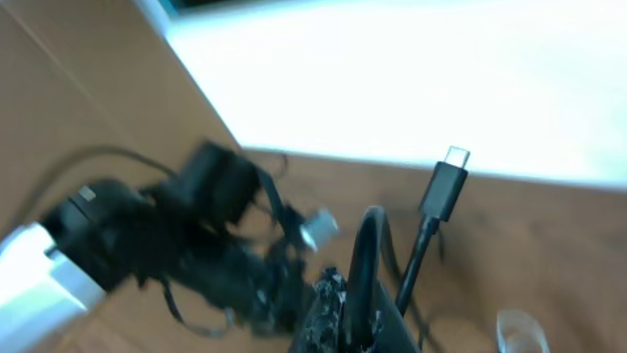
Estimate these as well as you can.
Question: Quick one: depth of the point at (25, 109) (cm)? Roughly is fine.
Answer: around 84 cm

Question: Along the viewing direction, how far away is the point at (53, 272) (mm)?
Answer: around 294 mm

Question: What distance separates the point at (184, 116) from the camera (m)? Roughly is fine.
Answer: around 1.11 m

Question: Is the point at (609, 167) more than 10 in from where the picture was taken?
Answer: yes

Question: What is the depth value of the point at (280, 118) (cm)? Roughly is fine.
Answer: around 104 cm

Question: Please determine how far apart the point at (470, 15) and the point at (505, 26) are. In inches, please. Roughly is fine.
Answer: around 2 in

